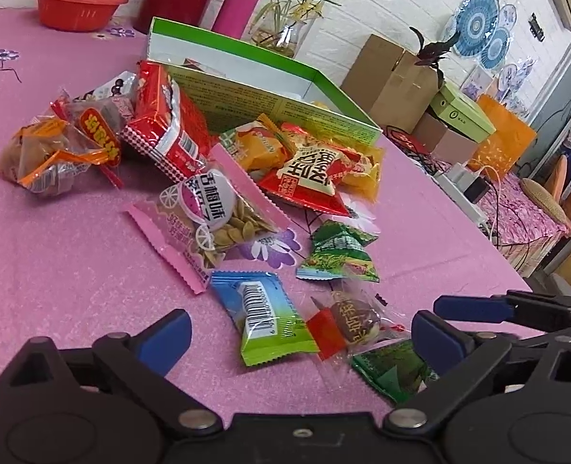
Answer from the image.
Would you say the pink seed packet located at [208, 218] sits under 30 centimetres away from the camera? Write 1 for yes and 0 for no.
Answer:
1
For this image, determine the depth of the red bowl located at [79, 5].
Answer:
About 40.2 centimetres.
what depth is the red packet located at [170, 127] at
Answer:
About 22.5 centimetres.
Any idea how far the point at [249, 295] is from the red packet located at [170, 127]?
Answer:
About 12.4 centimetres.
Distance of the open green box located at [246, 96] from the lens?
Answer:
About 32.1 centimetres.
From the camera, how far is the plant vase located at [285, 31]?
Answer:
About 71.2 centimetres.
